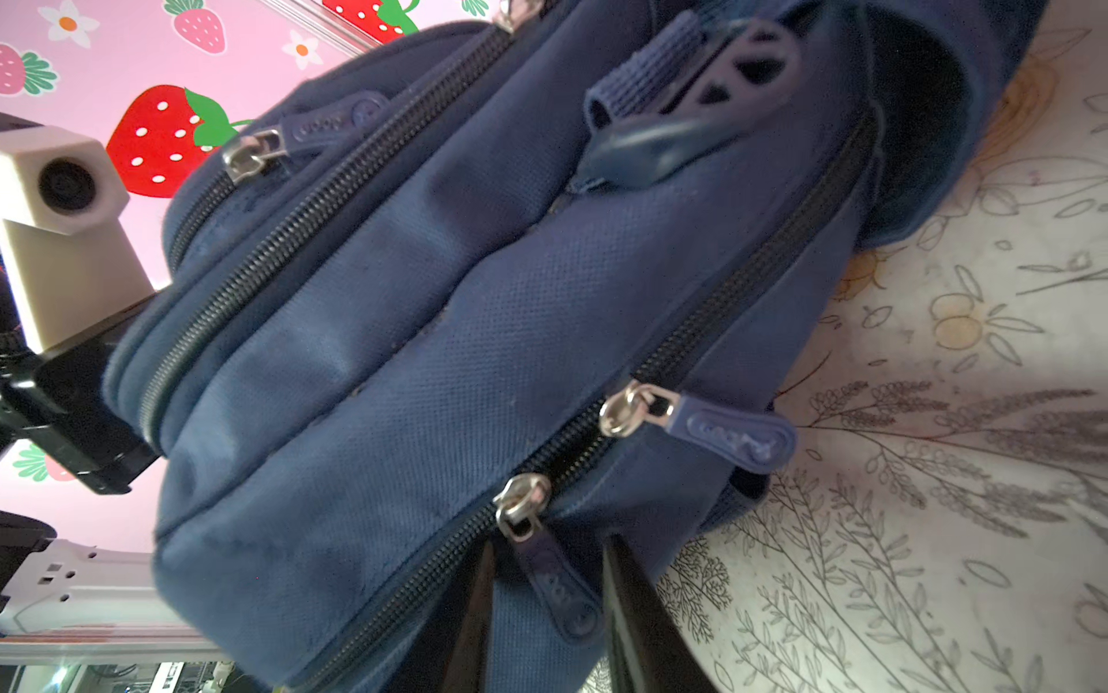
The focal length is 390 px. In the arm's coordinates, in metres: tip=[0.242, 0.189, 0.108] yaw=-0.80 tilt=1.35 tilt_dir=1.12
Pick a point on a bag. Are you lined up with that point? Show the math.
Bag: pixel (463, 280)
Going straight down, the gripper lands at: (543, 559)
Offset right in the picture ≈ 0.026 m, ignoring height (the point only appears left of the landing spot because of the viewpoint)
Offset up in the picture ≈ 0.046 m
Picture right, in the arm's axes = (cos(yaw), sin(yaw)) = (cos(-0.80), sin(-0.80)) = (0.697, -0.717)
Picture up, in the arm's axes = (-sin(yaw), cos(yaw)) = (0.717, 0.697)
Move = offset right · picture right + offset up · picture up = 0.026 · (0.697, -0.717) + 0.046 · (0.717, 0.697) = (0.051, 0.013) m
New position = tip + move = (0.242, 0.189) + (0.051, 0.013) = (0.293, 0.202) m
Length of the move = √(0.051² + 0.013²) = 0.053 m
Lined up (within 0.02 m)? 0.053 ≥ 0.02, so no
